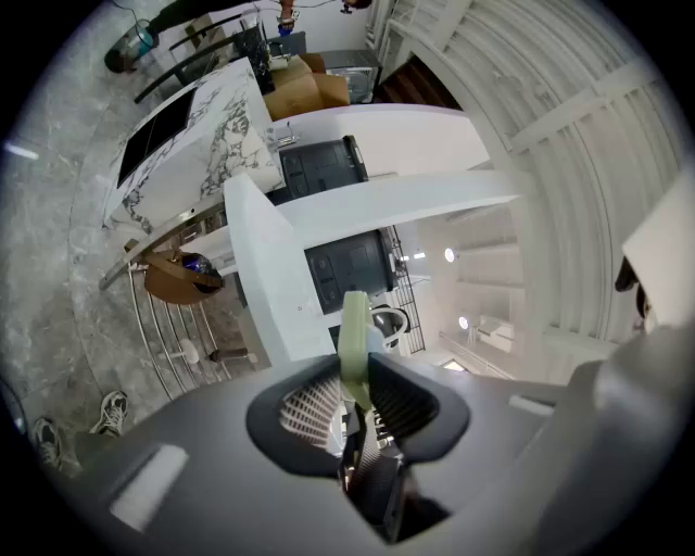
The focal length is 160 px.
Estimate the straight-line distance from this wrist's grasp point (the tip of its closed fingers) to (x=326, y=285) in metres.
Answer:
0.992

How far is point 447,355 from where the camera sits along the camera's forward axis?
5963 mm

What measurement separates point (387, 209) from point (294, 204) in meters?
0.453

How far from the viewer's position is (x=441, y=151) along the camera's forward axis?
161.7 cm

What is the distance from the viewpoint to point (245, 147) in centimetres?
35.5

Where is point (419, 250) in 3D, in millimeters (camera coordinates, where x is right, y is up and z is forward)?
(2641, 1033, 5893)

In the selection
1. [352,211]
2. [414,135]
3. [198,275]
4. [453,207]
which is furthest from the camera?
[414,135]

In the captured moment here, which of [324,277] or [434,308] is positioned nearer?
[324,277]

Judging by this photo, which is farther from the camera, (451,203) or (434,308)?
(434,308)

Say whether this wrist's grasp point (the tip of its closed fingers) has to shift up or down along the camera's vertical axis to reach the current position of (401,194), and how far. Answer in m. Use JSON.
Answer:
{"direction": "up", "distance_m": 0.480}

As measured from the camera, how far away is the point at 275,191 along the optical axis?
1.002 metres

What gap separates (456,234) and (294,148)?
661.6 cm

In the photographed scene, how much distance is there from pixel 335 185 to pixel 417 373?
1.224 metres

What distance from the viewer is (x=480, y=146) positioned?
1.499 meters

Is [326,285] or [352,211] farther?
[326,285]

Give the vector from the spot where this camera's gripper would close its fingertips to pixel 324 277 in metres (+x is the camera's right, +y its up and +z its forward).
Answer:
(-0.179, 0.054, 0.962)

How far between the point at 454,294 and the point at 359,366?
292.02 inches

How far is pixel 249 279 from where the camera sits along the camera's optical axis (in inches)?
9.82

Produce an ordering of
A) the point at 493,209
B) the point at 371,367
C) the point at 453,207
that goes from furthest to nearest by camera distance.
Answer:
the point at 493,209, the point at 453,207, the point at 371,367

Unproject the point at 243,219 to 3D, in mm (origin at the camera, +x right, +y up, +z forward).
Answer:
(-179, 98, 241)

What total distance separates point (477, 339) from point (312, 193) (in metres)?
7.216

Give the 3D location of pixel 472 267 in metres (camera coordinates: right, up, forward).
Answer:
(4.666, 0.373, 5.376)

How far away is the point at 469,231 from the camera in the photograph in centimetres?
515.8

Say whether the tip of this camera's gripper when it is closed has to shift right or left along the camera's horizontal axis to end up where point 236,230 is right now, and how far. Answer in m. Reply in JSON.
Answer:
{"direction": "left", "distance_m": 0.200}

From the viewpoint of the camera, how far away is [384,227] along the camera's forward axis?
1058mm

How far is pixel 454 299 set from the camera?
611.9 centimetres

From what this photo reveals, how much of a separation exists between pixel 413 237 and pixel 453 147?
14.557ft
